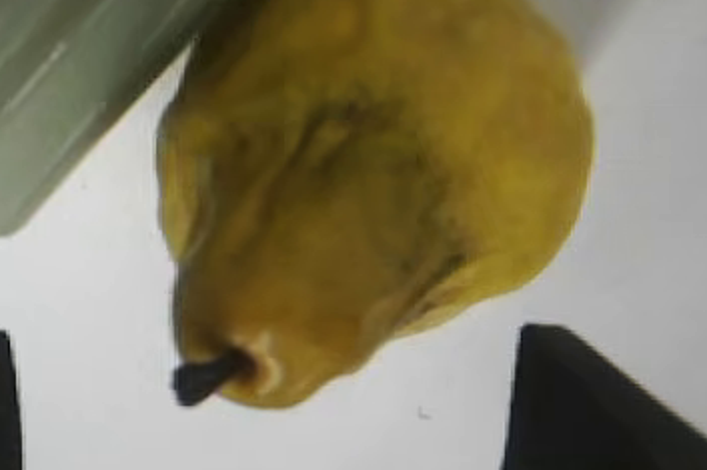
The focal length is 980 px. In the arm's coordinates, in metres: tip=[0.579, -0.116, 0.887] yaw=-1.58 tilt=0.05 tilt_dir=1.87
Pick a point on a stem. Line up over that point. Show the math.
Stem: pixel (207, 379)
Spot straight below the gripper: (263, 366)
Error right in the picture ≈ -0.007 m
Error up in the picture ≈ 0.000 m
Picture right, in the arm's axes = (cos(yaw), sin(yaw)) = (cos(-1.58), sin(-1.58)) = (-0.009, -1.000)
Picture up, in the arm's axes = (-sin(yaw), cos(yaw)) = (1.000, -0.009)
Move = error right × picture right + error up × picture up = -0.007 × (-0.009, -1.000) + 0.000 × (1.000, -0.009) = (0.000, 0.007) m
Target = tip + move = (0.579, -0.116) + (0.000, 0.007) = (0.579, -0.109) m
Length of the move = √(0.000² + 0.007²) = 0.007 m
Lined up before the move (within 0.02 m)? 0.007 < 0.02, so yes
